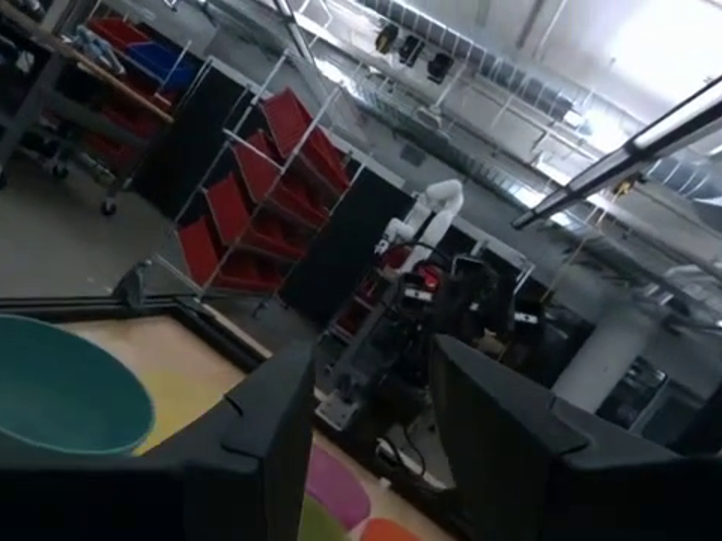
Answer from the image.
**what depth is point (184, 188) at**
Approx. 14.8 feet.

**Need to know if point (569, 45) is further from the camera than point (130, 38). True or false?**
False.

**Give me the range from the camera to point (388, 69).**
Approx. 13.9 feet.

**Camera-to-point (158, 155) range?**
Approx. 15.0 feet.

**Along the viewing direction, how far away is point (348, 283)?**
Approx. 14.5 feet.

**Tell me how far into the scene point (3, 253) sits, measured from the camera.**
Approx. 7.3 feet.

